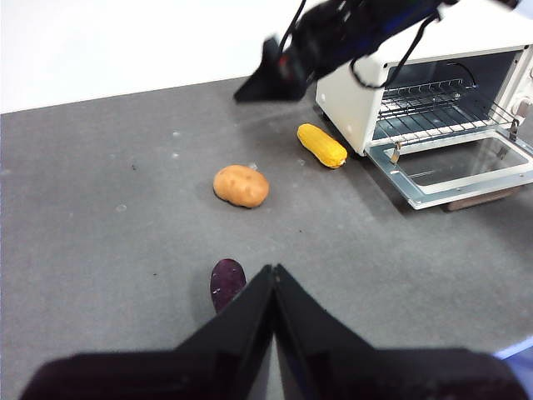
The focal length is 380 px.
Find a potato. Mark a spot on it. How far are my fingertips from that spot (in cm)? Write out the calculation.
Where the fingertips would meet: pixel (275, 291), depth ≈ 12.3 cm
Potato: pixel (239, 185), depth ≈ 56.6 cm
Ahead = object depth - fingertip depth = 56.6 - 12.3 = 44.3 cm
Right of the fingertips ≈ -5.1 cm
Down from the fingertips ≈ -5.2 cm
Distance = sqrt(ahead^2 + right^2 + down^2) = sqrt(44.3^2 + (-5.1)^2 + (-5.2)^2) = 44.9 cm
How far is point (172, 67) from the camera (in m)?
0.848
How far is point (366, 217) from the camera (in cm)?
58.7
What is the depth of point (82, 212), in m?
0.590
